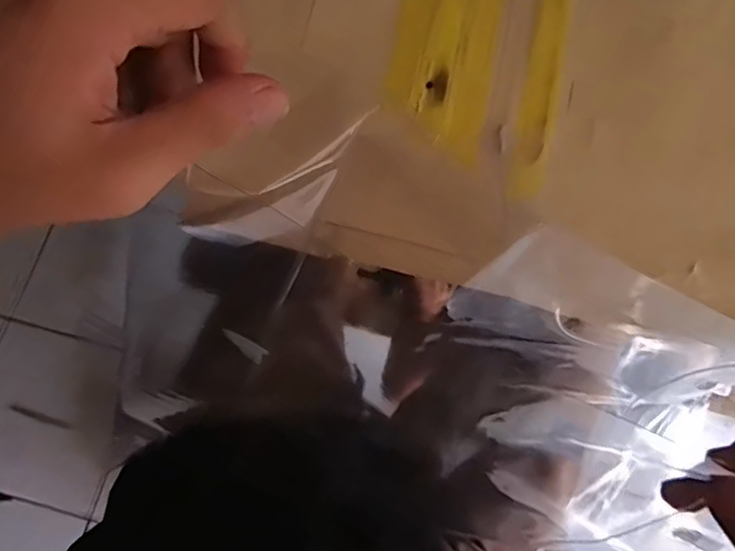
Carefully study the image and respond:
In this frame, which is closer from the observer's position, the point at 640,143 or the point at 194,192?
the point at 194,192

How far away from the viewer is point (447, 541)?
44.1cm

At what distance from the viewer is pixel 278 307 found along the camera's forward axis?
59.7 cm

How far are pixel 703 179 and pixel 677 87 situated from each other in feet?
0.18

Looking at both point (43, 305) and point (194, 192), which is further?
point (43, 305)

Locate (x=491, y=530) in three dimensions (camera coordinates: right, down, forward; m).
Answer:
(0.092, 0.186, 0.441)

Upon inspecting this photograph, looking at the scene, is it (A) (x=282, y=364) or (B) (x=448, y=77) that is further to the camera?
(A) (x=282, y=364)

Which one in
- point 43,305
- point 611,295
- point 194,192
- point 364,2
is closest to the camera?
point 194,192

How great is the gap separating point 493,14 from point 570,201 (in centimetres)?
12.4

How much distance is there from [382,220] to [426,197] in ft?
0.09

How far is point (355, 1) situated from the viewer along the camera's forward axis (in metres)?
0.34

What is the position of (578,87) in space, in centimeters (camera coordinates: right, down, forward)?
(12.4, -11.0, 32.6)

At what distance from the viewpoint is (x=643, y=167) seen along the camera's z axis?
31.6cm

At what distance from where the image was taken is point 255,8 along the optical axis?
32.3 cm

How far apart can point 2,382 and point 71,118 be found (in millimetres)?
1385

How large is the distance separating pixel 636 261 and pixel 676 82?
0.11 m

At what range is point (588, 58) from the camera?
32.8cm

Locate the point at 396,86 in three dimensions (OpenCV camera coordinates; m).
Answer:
(0.017, -0.109, 0.323)

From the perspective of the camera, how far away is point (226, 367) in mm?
557

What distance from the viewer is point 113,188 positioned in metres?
0.16

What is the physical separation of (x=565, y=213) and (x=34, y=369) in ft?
4.32

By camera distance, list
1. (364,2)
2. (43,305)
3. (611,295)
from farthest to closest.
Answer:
(43,305) > (364,2) > (611,295)

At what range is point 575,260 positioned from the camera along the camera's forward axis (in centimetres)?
30.8
